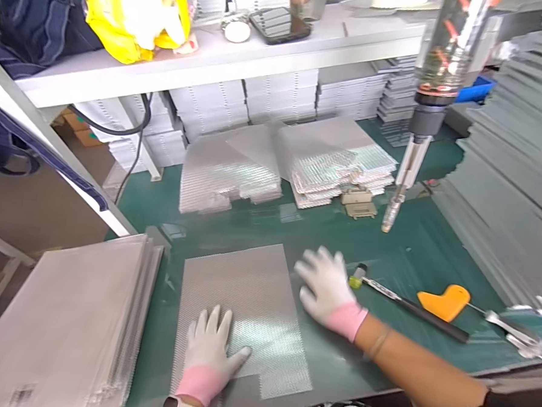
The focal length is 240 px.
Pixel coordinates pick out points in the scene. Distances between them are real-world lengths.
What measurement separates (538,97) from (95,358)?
3.048ft

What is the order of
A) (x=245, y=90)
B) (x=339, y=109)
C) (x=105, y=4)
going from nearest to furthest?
(x=105, y=4)
(x=245, y=90)
(x=339, y=109)

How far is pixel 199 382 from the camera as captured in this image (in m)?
0.43

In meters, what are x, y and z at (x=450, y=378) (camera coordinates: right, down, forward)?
(0.258, 0.250, 0.343)

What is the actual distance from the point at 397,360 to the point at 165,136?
906mm

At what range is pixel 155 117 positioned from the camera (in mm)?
810

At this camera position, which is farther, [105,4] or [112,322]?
[112,322]

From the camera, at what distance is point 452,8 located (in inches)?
7.29

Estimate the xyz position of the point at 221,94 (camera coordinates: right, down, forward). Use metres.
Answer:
(-0.180, -0.401, 0.869)

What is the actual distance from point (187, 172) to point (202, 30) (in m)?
0.36

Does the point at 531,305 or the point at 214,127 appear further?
the point at 214,127

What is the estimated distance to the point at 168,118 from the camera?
826mm

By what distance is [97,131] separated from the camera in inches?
31.81

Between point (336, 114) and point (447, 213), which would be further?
point (336, 114)

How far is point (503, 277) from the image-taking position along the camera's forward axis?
1.725 ft

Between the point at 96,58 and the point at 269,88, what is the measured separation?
56.1cm

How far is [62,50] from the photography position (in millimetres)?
414

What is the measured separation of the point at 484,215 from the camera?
0.57 meters

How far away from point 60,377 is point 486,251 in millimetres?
959

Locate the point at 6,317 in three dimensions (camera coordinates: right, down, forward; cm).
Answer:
(-59.7, 25.6, 53.8)

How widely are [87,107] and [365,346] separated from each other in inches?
37.81

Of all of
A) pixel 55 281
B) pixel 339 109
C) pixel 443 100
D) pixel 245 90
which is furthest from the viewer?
pixel 339 109

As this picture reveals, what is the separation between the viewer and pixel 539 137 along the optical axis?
15.83 inches
